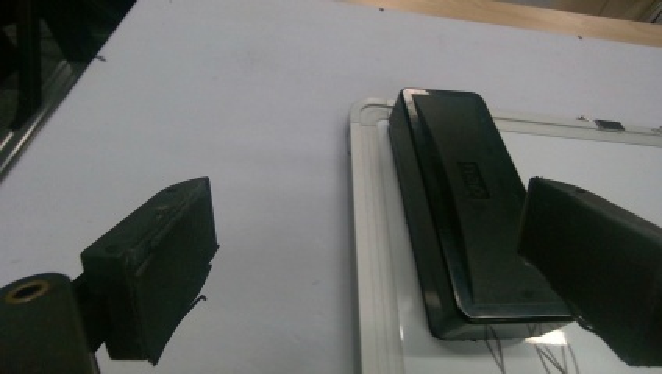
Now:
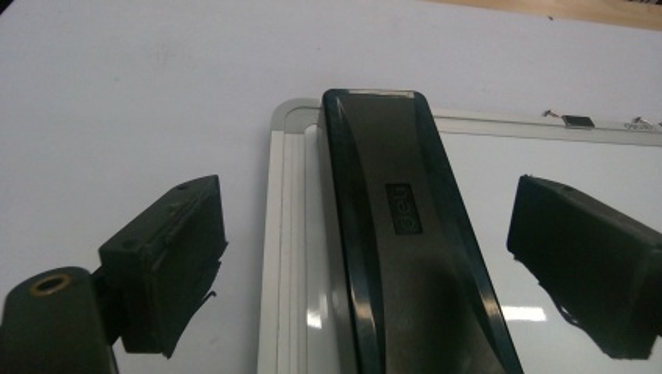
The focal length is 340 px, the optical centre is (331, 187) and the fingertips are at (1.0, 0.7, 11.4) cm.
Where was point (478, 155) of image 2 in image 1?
[523, 150]
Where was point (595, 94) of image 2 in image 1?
[623, 103]
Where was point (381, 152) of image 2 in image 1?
[451, 137]
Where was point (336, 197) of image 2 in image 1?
[419, 171]
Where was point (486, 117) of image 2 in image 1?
[529, 119]
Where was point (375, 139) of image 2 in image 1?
[445, 127]
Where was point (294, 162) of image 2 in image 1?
[370, 149]
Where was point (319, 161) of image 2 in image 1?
[390, 148]
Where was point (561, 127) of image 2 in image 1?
[594, 129]
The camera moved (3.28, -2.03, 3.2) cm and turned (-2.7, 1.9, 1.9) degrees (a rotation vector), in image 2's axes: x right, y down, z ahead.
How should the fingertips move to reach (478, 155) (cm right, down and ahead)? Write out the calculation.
Same point in image 1: (523, 150)
Lens distortion: small
Without the rotation = (523, 150) rotated by (2.7, -1.9, -1.9) degrees = (508, 128)
Shift in x = 508 - 478 = 30 px
Pixels from centre = 508 - 331 = 177 px
Depth = (focal length * move right - pixels from centre * move ahead) / shift = (340 * 3.28 - 177 * 3.2) / 30 = (1115.2 - 566.4) / 30 = 548.8 / 30 = 18.3 cm
Right of the camera = (x - centre x) * depth / focal length = (478 - 331) * 18.3 / 340 = 7.9 cm
Down from the camera = (y - centre y) * depth / focal length = (155 - 187) * 18.3 / 340 = -1.7 cm
Offset = (right, down, depth) - fingertips = (7.9, -1.7, 18.3) - (1.0, 0.7, 11.4) = (6.9, -2.4, 6.9) cm
Between the fingers? no
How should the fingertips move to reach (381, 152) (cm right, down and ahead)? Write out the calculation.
Same point in image 1: (451, 137)
Lens distortion: small
Without the rotation = (451, 137) rotated by (2.7, -1.9, -1.9) degrees = (437, 117)
Shift in x = 437 - 381 = 56 px
Pixels from centre = 437 - 331 = 106 px
Depth = (focal length * move right - pixels from centre * move ahead) / shift = (340 * 3.28 - 106 * 3.2) / 56 = (1115.2 - 339.2) / 56 = 776 / 56 = 13.9 cm
Right of the camera = (x - centre x) * depth / focal length = (381 - 331) * 13.9 / 340 = 2.0 cm
Down from the camera = (y - centre y) * depth / focal length = (152 - 187) * 13.9 / 340 = -1.4 cm
Offset = (right, down, depth) - fingertips = (2.0, -1.4, 13.9) - (1.0, 0.7, 11.4) = (1.0, -2.1, 2.5) cm
Between the fingers? no
